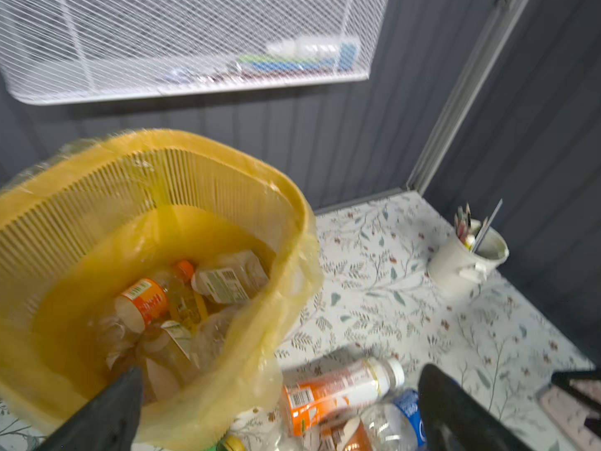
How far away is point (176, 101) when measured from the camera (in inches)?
15.99

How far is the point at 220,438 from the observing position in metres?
0.365

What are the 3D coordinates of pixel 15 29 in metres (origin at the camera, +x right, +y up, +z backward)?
(-0.220, 0.142, -0.197)

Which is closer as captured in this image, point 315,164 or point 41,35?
point 41,35

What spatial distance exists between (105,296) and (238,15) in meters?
0.362

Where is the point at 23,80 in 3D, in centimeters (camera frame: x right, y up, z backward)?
(-23.6, 11.5, -21.8)

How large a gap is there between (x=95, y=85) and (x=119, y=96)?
0.019 metres

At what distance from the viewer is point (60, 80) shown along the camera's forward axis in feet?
0.747

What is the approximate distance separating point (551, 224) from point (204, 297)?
680 millimetres

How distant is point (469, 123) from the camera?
0.697 m

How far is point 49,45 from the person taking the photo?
21.1 centimetres

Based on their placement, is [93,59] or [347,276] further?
[347,276]

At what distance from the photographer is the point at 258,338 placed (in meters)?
0.179

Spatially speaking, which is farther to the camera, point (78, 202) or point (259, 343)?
point (78, 202)

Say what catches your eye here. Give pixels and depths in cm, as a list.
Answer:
- orange-label bottle (143, 302): 35.7 cm

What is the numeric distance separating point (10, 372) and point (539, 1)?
85.5cm

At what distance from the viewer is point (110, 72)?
24.1 cm

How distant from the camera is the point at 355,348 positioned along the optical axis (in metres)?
0.496
